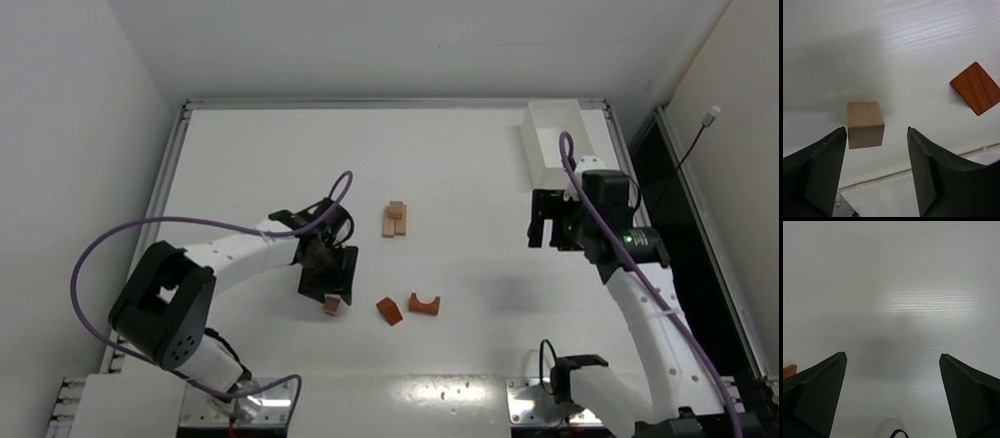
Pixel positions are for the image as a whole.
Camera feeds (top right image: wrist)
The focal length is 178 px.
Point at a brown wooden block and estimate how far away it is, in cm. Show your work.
Position in the image: (978, 88)
Endpoints: (962, 71), (992, 106)
Apparent size = sqrt((992 - 962)^2 + (106 - 71)^2) = 46 px
Real size: about 4.1 cm
Distance from the camera = focal length * real size / apparent size = 178 * 4.1 / 46 = 15.9 cm
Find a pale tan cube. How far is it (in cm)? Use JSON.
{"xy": [866, 124], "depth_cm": 13.5}
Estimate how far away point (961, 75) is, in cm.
16.4
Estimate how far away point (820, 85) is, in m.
0.141
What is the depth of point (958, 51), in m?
0.147
